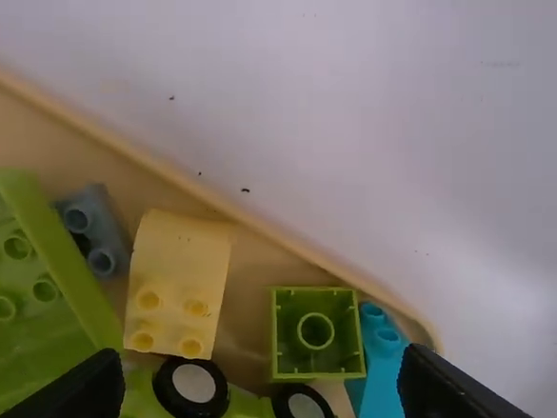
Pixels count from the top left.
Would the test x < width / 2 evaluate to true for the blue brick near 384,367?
no
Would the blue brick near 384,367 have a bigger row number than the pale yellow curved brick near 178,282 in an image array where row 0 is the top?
yes
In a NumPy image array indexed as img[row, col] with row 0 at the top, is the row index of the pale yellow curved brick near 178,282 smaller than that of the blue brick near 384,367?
yes
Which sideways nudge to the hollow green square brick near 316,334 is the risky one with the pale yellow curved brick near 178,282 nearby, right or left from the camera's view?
left
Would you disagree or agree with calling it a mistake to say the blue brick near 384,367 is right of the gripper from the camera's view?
disagree
